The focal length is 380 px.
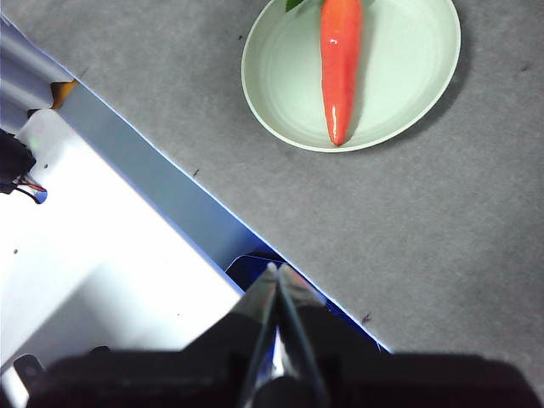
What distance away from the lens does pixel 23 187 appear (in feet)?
1.500

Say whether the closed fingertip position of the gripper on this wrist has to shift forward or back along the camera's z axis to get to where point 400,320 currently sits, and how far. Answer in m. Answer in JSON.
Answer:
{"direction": "forward", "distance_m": 0.175}

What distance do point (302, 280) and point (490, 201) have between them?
0.826 ft

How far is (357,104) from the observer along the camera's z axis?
36.1 cm

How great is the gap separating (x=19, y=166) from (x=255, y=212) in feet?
0.958

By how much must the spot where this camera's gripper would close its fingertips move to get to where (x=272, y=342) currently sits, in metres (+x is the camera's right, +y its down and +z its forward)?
(-0.002, 0.015, -0.021)

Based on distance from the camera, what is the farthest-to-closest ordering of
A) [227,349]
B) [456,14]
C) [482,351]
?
[456,14]
[482,351]
[227,349]

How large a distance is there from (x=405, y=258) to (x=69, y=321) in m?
0.342

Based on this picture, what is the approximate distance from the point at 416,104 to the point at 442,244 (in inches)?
4.84

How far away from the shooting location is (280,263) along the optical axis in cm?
37.8

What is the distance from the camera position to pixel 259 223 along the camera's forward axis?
365mm

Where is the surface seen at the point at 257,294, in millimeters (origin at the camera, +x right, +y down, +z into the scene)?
(-6, 26, 107)

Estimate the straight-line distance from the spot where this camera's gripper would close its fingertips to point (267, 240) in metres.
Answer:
0.225

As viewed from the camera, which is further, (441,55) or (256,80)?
(256,80)

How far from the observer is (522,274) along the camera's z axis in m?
0.291

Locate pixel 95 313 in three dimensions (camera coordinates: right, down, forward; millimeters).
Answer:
(-187, 113, 394)

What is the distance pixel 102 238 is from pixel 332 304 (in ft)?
0.827

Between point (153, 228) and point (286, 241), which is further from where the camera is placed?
point (153, 228)

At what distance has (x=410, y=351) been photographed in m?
0.302

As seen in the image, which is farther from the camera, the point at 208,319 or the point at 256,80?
the point at 256,80

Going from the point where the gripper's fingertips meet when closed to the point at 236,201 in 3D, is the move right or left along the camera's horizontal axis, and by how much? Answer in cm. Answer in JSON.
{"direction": "left", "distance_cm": 4.1}

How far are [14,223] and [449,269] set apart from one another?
18.65 inches

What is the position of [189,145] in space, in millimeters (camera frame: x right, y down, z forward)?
(-95, -61, 409)

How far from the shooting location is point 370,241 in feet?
1.083

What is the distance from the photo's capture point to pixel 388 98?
13.85 inches

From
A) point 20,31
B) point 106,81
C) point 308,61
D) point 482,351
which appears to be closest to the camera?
point 482,351

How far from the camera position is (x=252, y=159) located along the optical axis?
383 mm
